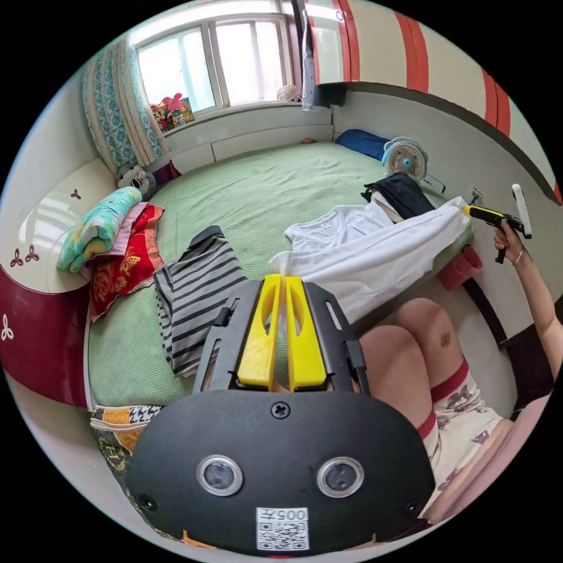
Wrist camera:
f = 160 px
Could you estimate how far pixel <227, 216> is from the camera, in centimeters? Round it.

73

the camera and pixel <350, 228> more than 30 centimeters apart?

Yes.

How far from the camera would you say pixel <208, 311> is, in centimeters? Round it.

43

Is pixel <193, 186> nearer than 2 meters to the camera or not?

Yes.

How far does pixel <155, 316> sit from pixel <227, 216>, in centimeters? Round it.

54

